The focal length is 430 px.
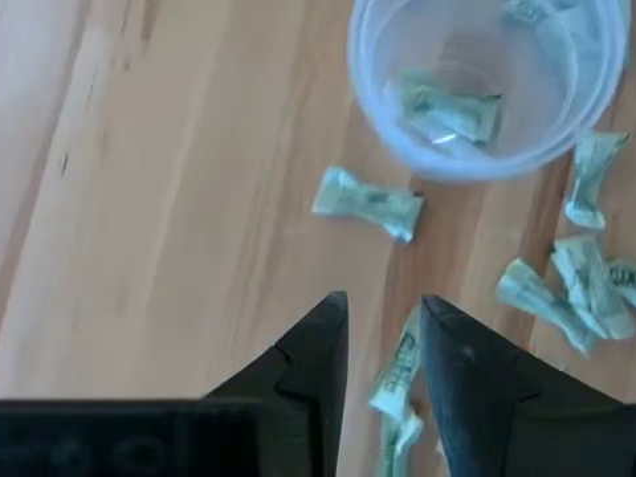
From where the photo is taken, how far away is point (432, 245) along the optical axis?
0.805 feet

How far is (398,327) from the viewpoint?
245 mm

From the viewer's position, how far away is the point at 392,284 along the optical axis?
247 millimetres

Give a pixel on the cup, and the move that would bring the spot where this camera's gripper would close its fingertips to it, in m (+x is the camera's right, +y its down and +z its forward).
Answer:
[486, 80], offset (0.082, -0.114, 0.138)

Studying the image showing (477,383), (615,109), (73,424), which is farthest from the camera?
(615,109)

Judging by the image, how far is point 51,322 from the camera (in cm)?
27.4

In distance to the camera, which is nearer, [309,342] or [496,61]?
[309,342]

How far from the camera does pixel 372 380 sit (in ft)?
0.80

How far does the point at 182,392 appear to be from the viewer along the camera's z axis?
0.26m

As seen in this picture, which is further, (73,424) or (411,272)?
(411,272)

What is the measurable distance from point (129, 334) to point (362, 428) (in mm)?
150

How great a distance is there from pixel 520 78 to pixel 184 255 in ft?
0.74

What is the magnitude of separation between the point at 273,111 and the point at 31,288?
186 millimetres

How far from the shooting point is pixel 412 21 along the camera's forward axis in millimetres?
255

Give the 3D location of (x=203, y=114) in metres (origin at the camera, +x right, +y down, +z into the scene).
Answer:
(-0.070, -0.076, 0.270)

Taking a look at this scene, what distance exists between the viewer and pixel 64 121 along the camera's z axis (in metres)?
0.28

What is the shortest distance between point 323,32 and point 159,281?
0.18 meters

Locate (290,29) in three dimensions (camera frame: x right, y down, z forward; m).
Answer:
(-0.016, -0.128, 0.266)
